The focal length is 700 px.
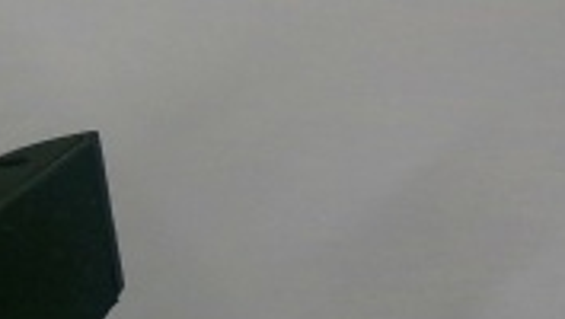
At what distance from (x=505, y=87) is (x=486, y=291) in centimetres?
7.9

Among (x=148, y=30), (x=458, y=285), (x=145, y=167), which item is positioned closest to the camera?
(x=458, y=285)

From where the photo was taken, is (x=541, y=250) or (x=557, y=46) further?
(x=557, y=46)

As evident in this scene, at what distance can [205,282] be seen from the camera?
21.2cm

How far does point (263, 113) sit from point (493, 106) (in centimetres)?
8.0

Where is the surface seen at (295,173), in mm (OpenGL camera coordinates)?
(5, -5, -229)

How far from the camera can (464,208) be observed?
8.56 inches

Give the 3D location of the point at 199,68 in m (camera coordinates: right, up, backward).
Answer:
(-0.028, 0.032, -0.255)

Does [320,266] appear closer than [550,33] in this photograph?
Yes

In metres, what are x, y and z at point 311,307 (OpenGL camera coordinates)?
(0.009, -0.044, -0.205)

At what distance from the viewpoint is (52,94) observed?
25.3cm

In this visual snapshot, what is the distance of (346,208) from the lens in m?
0.22

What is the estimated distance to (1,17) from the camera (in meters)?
0.27

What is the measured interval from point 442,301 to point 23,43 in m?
0.17

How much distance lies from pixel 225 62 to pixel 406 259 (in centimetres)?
9.8

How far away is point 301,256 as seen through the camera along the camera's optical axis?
213 millimetres

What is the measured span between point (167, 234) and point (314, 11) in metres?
0.10

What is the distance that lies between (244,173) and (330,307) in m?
0.05

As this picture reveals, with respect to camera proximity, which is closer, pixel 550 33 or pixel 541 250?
pixel 541 250

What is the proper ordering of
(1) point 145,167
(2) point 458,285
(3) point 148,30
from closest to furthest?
1. (2) point 458,285
2. (1) point 145,167
3. (3) point 148,30

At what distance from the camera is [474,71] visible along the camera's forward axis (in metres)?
0.24

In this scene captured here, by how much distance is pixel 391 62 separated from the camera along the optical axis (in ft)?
0.82

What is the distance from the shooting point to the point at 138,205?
0.23 meters
